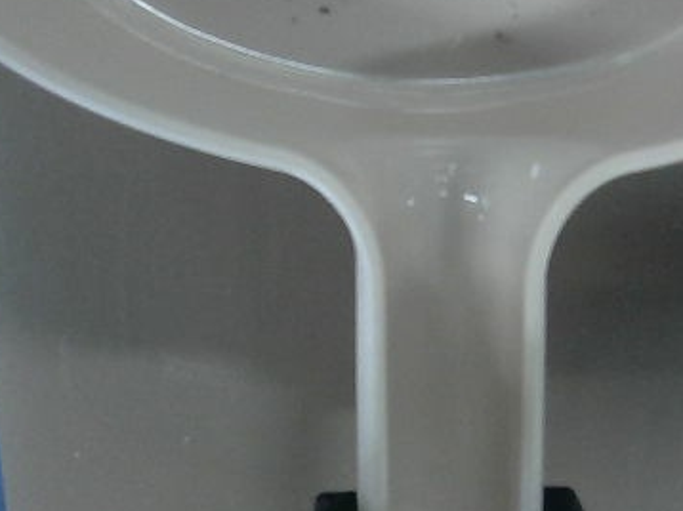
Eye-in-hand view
Distance of the point at (266, 294) from camera < 110 mm?
A: Yes
B: No
Answer: B
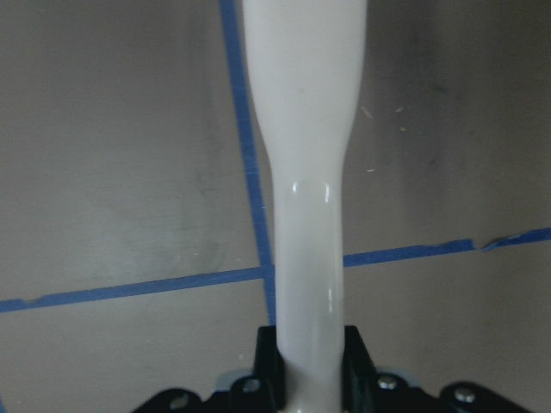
Distance of the point at (121, 291) from camera < 470 mm?
A: No
B: Yes
Answer: B
